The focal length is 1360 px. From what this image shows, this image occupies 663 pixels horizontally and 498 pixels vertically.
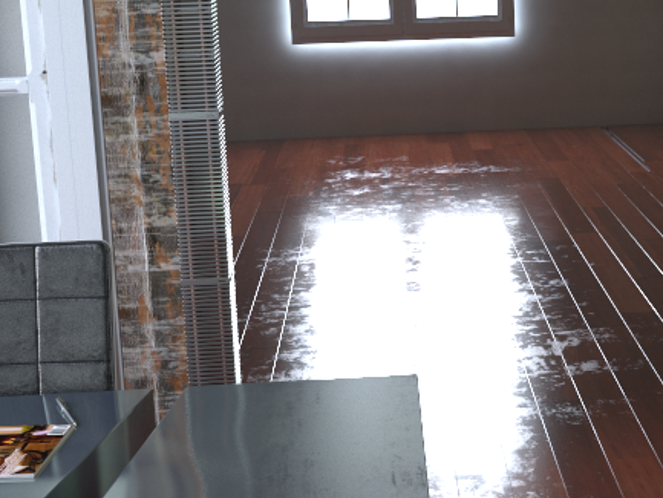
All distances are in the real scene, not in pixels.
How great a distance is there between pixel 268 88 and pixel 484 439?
6054 millimetres

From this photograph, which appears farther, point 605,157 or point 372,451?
point 605,157

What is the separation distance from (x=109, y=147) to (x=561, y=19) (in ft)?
22.5

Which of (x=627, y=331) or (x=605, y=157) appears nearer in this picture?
(x=627, y=331)

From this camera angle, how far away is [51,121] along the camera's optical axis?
3224 mm

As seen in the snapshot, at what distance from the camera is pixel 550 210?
7.03 m

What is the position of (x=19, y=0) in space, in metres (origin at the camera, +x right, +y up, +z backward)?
(-0.78, 0.63, -3.51)

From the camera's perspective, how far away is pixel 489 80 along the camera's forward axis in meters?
9.70

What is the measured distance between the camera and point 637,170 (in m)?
7.97

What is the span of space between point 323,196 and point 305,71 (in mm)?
2257

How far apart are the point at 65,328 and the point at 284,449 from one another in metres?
0.64

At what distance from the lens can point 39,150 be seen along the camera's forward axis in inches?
128

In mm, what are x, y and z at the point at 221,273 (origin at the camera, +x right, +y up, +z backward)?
(-256, -56, -3251)

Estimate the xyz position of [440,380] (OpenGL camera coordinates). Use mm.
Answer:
(365, -440, -4554)

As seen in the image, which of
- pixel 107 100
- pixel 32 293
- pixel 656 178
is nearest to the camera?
pixel 32 293

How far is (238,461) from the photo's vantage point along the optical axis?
7.39ft

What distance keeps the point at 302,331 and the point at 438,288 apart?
74cm

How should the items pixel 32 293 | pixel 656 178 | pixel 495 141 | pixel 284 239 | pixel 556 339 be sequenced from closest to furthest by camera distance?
pixel 32 293 < pixel 556 339 < pixel 284 239 < pixel 656 178 < pixel 495 141

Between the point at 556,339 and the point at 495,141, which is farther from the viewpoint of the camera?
the point at 495,141

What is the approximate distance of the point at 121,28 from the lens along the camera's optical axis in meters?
3.16

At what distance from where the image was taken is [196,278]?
326cm

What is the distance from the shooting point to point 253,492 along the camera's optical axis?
6.98 feet

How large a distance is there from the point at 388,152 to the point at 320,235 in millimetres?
2399
